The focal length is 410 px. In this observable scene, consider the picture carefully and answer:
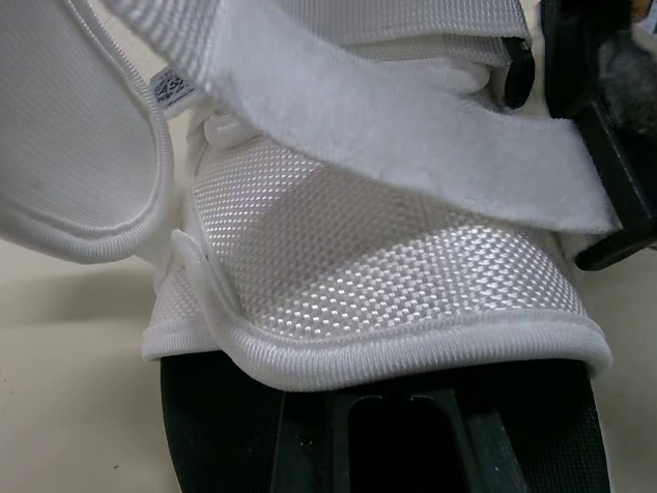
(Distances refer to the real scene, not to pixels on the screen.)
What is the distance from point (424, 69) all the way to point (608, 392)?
0.255ft

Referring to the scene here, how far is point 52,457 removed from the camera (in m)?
0.094

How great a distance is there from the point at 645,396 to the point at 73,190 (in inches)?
4.91

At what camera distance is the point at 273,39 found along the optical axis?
0.223ft

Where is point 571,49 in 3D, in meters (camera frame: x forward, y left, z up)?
(0.081, -0.049, 0.040)

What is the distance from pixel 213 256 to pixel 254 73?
3.2cm

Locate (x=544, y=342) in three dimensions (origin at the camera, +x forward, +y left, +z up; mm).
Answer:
(57, -31, -14)

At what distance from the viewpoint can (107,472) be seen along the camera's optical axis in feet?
0.295

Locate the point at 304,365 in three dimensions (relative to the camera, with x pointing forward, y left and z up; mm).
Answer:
(57, 3, -17)

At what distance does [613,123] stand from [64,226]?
104 millimetres

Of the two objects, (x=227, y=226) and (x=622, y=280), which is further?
(x=622, y=280)

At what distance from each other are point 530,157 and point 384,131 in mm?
27

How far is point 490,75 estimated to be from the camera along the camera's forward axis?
0.088 m

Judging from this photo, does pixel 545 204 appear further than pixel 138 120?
No

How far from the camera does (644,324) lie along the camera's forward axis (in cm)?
9.4

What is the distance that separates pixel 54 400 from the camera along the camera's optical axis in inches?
4.09

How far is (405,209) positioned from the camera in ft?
0.210

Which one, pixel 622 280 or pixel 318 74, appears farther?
pixel 622 280

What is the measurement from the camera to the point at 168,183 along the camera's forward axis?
10.1cm

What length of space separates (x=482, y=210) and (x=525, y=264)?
0.011 meters

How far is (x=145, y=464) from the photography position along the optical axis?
90mm
